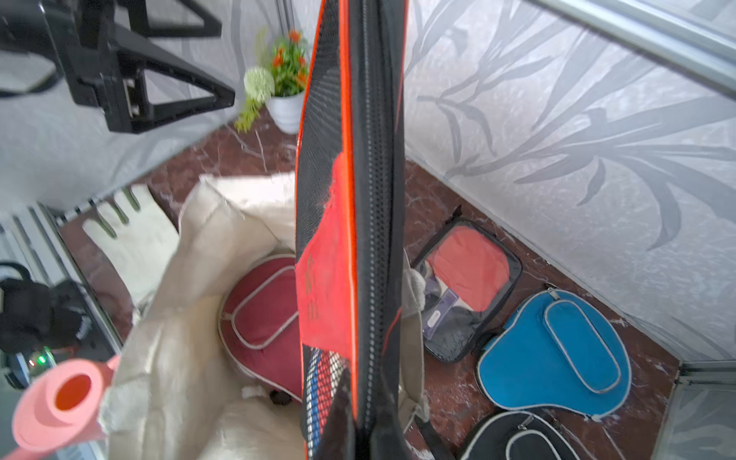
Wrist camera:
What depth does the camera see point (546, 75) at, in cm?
40.9 centimetres
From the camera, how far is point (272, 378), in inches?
16.2 inches
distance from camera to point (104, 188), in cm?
66.8 centimetres
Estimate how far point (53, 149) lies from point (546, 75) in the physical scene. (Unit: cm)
96.6 centimetres
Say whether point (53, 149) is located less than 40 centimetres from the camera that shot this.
no
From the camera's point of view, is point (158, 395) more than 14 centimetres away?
yes
